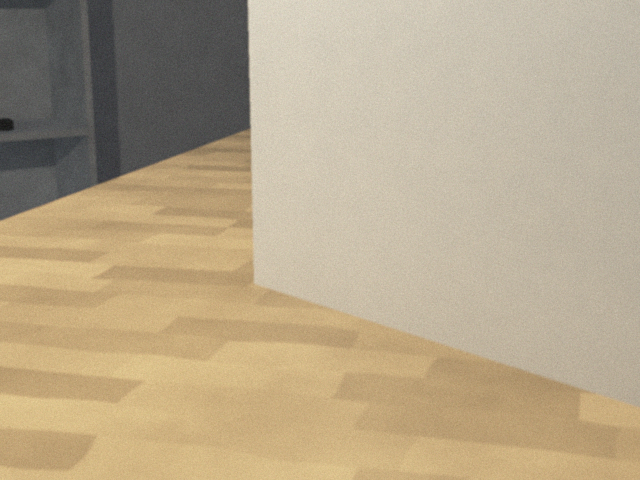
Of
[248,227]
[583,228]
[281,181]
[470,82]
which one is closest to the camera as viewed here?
[583,228]

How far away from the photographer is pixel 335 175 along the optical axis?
368 millimetres

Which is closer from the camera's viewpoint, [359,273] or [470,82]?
[470,82]

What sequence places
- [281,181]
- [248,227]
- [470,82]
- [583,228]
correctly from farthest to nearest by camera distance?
[248,227] → [281,181] → [470,82] → [583,228]

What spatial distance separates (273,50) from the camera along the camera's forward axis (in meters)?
0.383

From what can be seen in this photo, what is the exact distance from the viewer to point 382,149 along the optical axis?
0.347 m

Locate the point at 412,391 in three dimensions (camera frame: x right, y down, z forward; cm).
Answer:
(2.8, 4.5, 29.9)

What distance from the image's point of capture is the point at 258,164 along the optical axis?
0.401 meters

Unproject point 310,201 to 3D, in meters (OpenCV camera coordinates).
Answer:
(-0.004, -0.015, 0.380)

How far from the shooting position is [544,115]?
0.969 feet

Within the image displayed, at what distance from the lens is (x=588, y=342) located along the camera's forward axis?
29.6 centimetres

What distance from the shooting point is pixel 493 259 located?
1.044 ft

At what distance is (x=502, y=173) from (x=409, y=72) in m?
0.049

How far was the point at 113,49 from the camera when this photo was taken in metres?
2.589

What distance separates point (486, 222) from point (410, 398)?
0.206ft

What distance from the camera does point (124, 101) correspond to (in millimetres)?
2632

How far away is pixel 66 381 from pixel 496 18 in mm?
171

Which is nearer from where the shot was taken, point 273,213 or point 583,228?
point 583,228

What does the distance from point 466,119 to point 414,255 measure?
0.053 m

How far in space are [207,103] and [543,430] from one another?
2.551 m

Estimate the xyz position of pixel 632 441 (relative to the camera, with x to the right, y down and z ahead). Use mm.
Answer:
(82, 53, 265)

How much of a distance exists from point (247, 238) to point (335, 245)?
0.128 m

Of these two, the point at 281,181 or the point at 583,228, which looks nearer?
the point at 583,228
